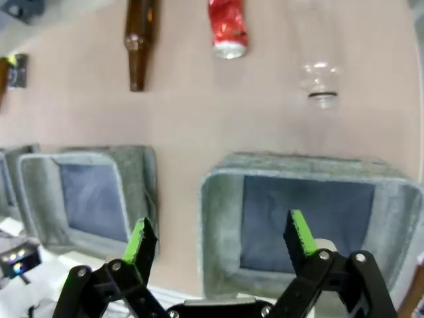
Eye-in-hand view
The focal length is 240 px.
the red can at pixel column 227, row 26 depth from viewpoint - 305 mm
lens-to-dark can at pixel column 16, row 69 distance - 465 mm
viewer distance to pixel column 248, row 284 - 369 mm
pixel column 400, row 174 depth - 234 mm
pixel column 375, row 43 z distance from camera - 284 mm
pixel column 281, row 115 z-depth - 343 mm
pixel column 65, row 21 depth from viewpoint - 441 mm
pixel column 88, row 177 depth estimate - 454 mm
